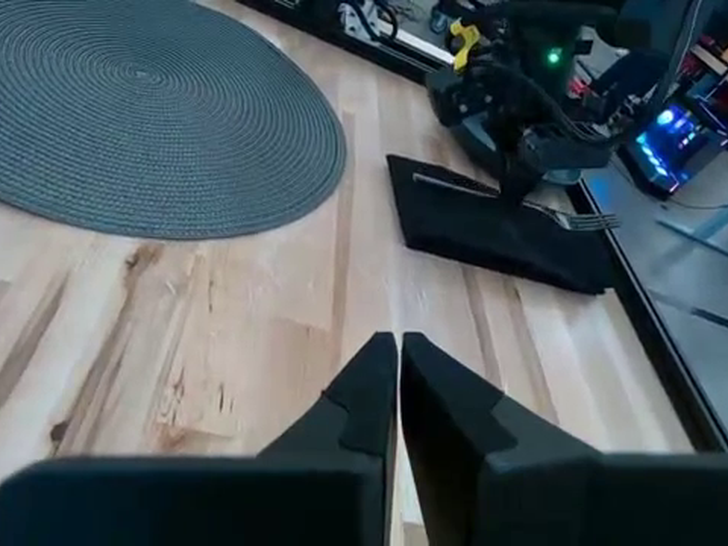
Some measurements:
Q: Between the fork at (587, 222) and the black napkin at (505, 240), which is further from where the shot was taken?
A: The fork is the farther one.
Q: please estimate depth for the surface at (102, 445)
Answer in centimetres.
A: 21.5cm from the camera.
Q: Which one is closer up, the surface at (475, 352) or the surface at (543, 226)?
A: The surface at (475, 352) sits closer.
